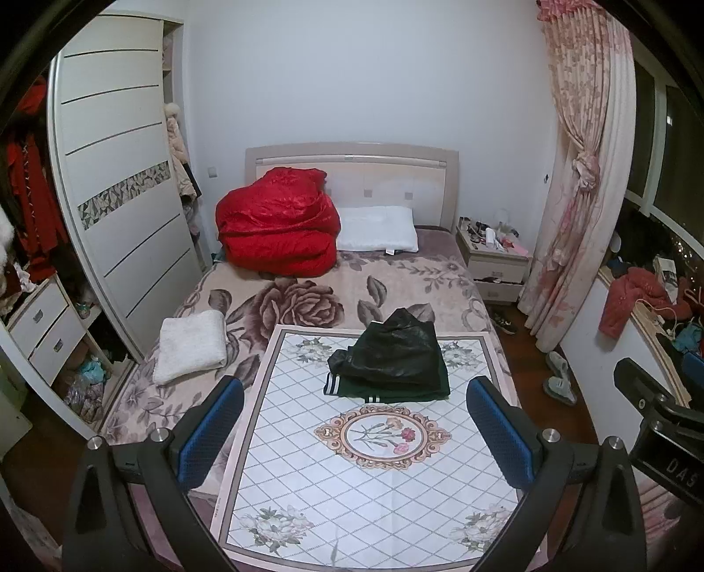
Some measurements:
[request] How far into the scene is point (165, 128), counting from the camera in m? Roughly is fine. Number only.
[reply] 1.4
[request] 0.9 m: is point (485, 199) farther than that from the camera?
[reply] yep
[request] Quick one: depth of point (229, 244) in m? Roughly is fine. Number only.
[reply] 1.3
